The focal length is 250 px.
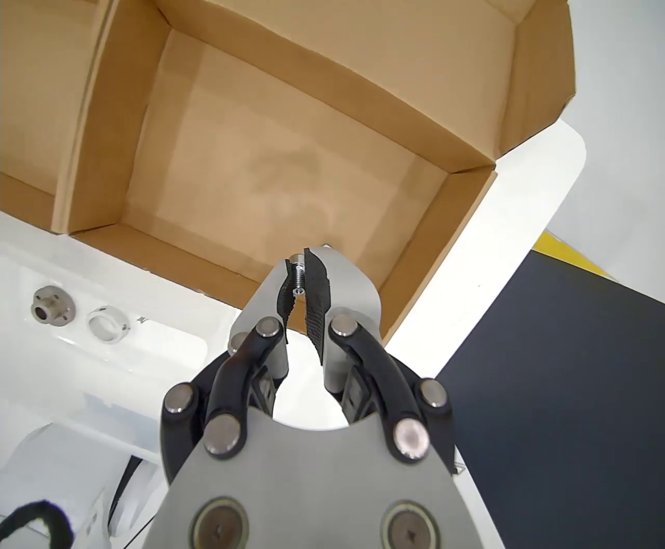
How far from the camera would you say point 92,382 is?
357mm

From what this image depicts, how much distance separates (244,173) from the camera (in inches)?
10.16

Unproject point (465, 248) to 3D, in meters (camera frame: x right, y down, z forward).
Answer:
(0.171, -0.017, 0.282)

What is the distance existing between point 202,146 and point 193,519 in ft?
0.924

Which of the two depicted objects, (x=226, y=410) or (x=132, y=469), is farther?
(x=132, y=469)

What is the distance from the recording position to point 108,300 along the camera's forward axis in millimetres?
309

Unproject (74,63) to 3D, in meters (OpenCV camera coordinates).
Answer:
(-0.240, -0.198, 0.224)

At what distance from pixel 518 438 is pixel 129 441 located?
3.135ft

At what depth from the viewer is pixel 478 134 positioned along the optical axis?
190 mm

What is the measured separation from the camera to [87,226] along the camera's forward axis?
23.4cm

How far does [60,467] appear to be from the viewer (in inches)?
13.53

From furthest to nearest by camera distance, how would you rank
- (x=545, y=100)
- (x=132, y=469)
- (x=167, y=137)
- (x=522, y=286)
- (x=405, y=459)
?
(x=522, y=286) > (x=132, y=469) > (x=167, y=137) > (x=545, y=100) > (x=405, y=459)

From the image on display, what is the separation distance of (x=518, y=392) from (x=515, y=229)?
75.8 centimetres

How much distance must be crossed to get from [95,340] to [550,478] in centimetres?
103.2

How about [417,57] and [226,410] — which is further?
[417,57]

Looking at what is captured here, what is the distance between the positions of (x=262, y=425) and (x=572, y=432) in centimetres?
91.6

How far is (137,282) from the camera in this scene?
30.0 cm

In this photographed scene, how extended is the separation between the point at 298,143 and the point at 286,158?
0.019 m

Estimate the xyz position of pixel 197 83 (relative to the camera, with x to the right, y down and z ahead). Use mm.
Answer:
(-115, -172, 233)

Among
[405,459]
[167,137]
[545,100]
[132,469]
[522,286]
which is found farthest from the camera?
[522,286]

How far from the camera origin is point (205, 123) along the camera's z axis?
244mm

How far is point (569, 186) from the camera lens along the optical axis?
0.257 m

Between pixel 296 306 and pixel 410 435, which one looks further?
pixel 296 306
